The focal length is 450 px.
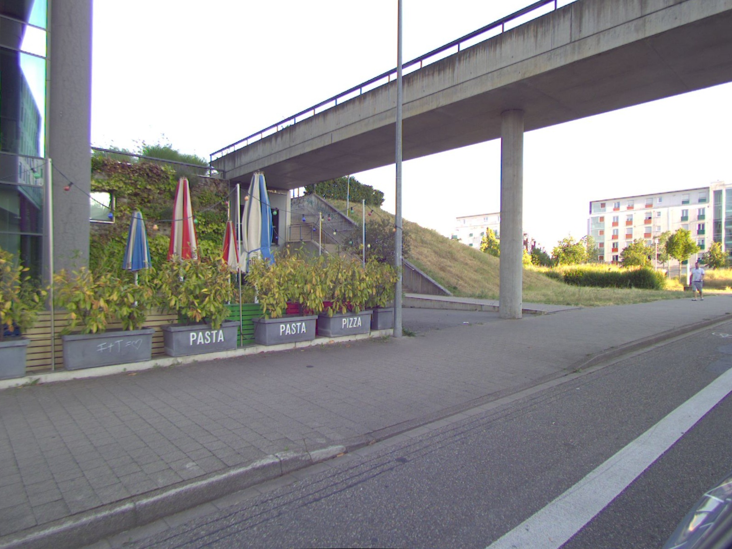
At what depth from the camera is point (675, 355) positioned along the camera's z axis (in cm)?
786

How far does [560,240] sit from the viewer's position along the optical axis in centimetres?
7237

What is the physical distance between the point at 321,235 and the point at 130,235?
12.6 metres

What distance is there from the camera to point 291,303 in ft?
26.6

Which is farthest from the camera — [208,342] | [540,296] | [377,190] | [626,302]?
[377,190]

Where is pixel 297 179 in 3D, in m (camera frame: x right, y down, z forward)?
(-3.32, -4.42, 21.73)

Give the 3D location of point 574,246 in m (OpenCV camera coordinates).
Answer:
(31.51, -4.10, 69.63)

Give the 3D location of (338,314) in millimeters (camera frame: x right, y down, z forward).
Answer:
(-504, 703, 8170)

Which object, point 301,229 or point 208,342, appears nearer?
point 208,342

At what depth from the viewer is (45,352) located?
5647 millimetres

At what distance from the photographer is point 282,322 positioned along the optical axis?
7.39 metres

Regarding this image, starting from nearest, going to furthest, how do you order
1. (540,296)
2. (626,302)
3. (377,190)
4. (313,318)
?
(313,318), (626,302), (540,296), (377,190)

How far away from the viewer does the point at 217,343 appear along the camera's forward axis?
6630mm

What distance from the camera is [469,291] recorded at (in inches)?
787

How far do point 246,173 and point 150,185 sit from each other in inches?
160

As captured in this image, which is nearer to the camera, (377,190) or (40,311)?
(40,311)

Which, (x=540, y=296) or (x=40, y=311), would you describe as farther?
(x=540, y=296)

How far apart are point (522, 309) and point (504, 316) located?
1908mm

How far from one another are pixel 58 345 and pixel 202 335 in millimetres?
1758

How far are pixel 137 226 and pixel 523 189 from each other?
1247 cm

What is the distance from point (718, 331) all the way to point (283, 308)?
10.3 metres

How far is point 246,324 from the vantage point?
7520 mm

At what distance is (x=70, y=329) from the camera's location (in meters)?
5.76
